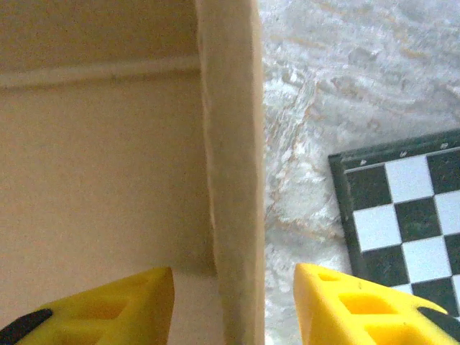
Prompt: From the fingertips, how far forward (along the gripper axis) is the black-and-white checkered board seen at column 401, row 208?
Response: Moving straight along its axis, the tool tip reaches the level of the black-and-white checkered board seen at column 401, row 208 after 16.0 centimetres.

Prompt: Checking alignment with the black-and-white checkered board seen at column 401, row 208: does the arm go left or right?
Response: To center on the black-and-white checkered board seen at column 401, row 208, the arm must translate right.

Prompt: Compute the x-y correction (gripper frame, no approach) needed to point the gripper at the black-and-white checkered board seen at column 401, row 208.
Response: The in-plane displacement from the gripper axis to the black-and-white checkered board seen at column 401, row 208 amounts to 16.6 centimetres to the right and 7.5 centimetres down.

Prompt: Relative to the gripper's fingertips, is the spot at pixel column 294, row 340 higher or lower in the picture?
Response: The spot at pixel column 294, row 340 is lower in the picture.

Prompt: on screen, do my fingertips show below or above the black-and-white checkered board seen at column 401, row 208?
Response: The fingertips appear below the black-and-white checkered board seen at column 401, row 208 in the image.

